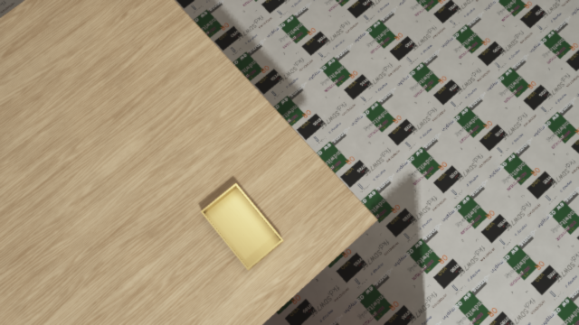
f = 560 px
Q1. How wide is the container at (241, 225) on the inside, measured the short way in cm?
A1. 7.7 centimetres

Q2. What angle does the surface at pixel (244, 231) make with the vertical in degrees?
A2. 90°

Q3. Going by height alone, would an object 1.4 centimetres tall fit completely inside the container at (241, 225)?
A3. yep

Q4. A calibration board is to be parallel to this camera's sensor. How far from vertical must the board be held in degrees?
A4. 76°

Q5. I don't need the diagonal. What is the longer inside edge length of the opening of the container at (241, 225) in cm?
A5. 13.1 centimetres

